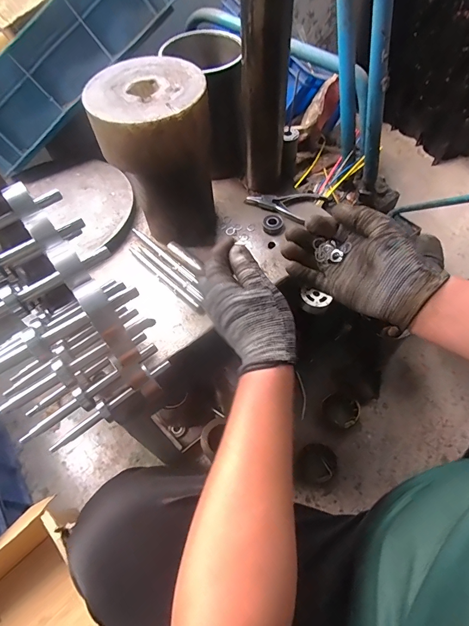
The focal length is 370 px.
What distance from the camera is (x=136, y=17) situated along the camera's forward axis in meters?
0.616

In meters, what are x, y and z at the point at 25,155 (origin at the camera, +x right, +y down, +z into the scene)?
(-0.368, -0.276, 0.646)

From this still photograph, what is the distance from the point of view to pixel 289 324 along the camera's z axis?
1.206 ft

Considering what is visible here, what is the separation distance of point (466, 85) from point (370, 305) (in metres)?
1.250

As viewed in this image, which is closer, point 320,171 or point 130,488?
point 130,488

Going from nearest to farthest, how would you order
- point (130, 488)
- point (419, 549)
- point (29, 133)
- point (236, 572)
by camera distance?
point (236, 572), point (419, 549), point (130, 488), point (29, 133)

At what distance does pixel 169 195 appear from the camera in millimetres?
511

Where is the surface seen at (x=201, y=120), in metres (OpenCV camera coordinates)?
(-0.040, -0.236, 0.450)

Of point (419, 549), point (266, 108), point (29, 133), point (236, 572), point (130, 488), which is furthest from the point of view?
point (29, 133)

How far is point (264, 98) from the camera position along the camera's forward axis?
52.3 centimetres

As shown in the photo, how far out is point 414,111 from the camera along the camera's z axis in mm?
1329

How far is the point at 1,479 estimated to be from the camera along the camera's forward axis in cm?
75.1

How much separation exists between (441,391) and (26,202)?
924 millimetres

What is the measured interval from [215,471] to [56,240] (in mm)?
258

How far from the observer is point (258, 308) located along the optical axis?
1.189 ft

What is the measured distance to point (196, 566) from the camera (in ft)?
0.958

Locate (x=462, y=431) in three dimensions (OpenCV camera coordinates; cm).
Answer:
(52.5, 27.4, 84.6)

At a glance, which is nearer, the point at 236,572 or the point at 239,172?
the point at 236,572

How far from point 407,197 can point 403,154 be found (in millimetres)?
302

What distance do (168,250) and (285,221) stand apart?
19.7cm

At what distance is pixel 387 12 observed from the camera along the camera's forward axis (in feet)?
1.636

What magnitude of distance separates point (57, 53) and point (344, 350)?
834 millimetres

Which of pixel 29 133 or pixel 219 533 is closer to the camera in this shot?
pixel 219 533
